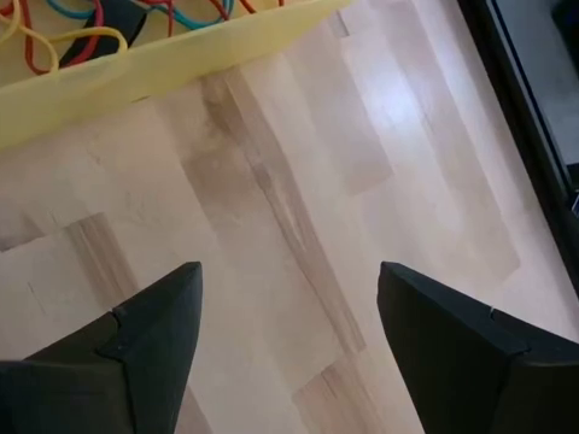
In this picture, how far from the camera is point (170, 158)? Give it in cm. roughly 19.3 centimetres
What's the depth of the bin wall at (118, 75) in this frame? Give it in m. roughly 0.139 metres
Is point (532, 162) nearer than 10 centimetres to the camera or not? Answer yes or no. no
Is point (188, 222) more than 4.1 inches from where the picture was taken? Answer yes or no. yes
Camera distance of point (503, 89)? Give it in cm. roughly 33.4 centimetres
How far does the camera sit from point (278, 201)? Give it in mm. roughly 220 millimetres
